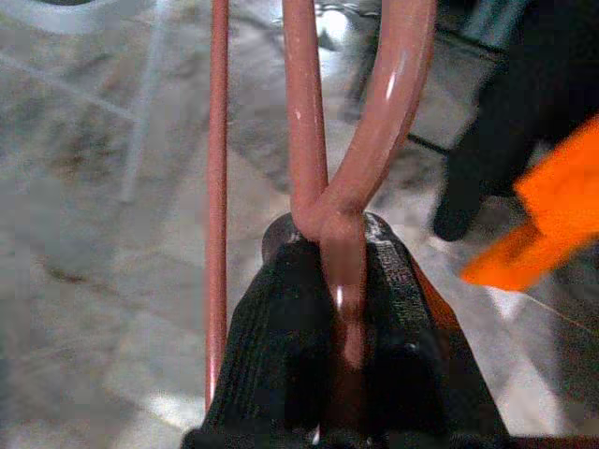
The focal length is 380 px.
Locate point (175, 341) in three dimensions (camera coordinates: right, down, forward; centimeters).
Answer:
(-23.8, 23.3, 71.9)

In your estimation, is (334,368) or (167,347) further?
(167,347)

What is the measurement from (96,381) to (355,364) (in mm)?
750

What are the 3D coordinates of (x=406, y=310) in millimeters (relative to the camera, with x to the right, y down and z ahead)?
(17, 14, 60)

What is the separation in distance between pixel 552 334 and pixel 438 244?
0.311m

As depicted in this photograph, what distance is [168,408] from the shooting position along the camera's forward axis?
653 mm

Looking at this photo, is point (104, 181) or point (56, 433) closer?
point (56, 433)

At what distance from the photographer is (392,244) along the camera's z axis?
0.072m

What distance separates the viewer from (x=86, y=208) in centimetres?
84.9

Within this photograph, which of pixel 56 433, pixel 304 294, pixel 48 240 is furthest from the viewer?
pixel 48 240

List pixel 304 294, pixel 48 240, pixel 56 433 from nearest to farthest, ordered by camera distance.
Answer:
pixel 304 294
pixel 56 433
pixel 48 240

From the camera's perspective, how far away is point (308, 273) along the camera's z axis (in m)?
0.065

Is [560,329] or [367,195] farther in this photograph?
[560,329]

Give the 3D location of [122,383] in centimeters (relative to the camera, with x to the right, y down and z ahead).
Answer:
(-31.5, 28.9, 66.5)

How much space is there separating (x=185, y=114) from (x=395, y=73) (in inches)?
42.52

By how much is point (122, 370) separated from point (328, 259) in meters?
0.742

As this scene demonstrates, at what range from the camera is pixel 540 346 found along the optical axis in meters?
0.825

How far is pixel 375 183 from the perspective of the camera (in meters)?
0.062

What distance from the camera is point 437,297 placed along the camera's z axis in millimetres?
64

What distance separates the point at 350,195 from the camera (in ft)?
0.204

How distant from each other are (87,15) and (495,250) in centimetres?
83.8

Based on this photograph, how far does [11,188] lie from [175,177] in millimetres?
355

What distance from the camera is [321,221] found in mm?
67
